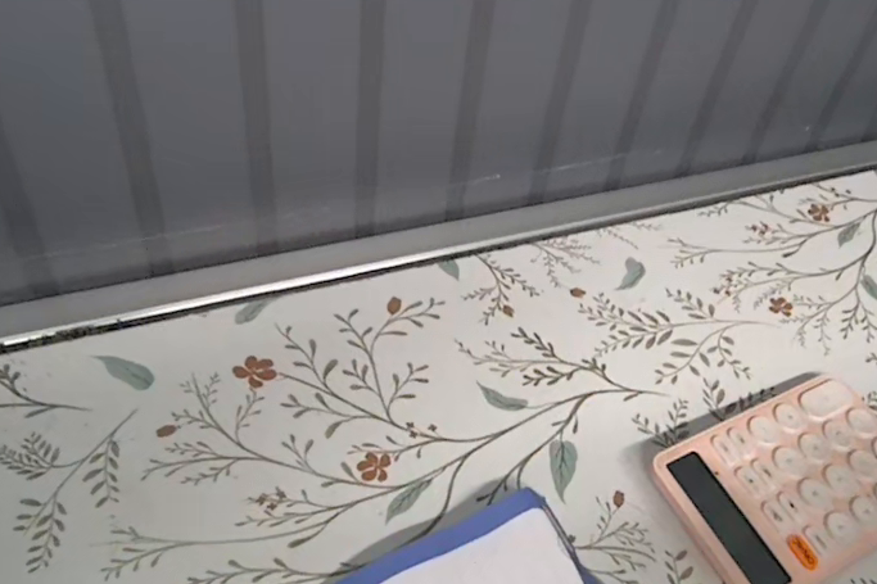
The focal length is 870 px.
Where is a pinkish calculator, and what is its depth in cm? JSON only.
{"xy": [787, 484], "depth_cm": 42.3}
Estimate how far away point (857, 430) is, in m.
0.456
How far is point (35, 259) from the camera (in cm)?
42.5
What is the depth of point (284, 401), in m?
0.411
